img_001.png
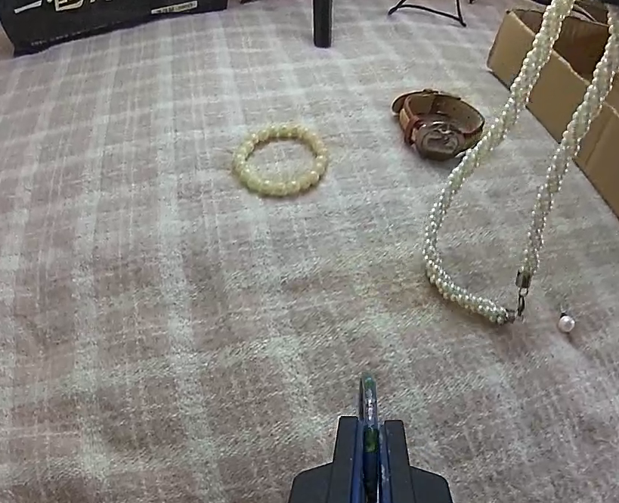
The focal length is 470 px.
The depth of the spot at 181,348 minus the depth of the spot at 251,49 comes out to -17 centimetres.
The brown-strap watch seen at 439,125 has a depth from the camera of 29 centimetres.
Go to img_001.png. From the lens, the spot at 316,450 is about 18 centimetres away.
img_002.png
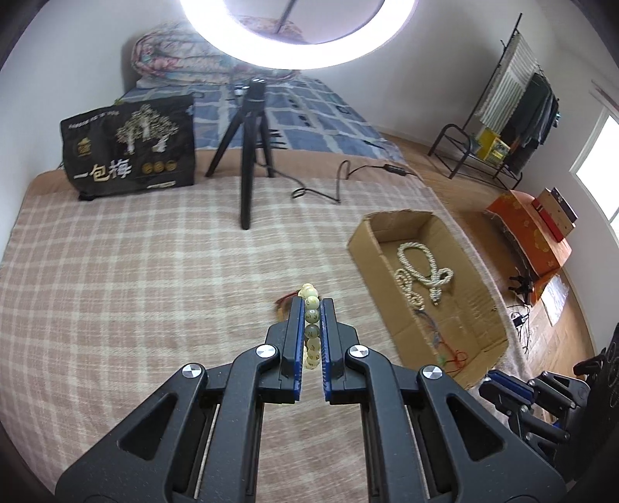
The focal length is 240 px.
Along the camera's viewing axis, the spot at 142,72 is 57 centimetres out.
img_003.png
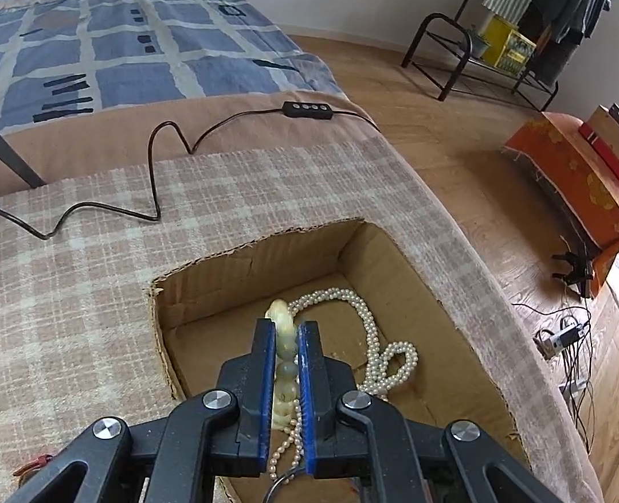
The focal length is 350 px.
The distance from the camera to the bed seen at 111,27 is 49 centimetres.
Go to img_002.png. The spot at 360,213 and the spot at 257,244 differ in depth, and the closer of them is the spot at 257,244.
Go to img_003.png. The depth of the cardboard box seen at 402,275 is 25 centimetres.
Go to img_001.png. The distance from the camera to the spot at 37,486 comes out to 16 centimetres.
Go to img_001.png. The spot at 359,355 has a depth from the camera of 21 centimetres.
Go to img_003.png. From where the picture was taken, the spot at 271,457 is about 19 centimetres away.
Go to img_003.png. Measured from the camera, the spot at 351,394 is 8 centimetres away.
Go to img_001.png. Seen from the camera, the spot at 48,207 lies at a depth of 25 centimetres.
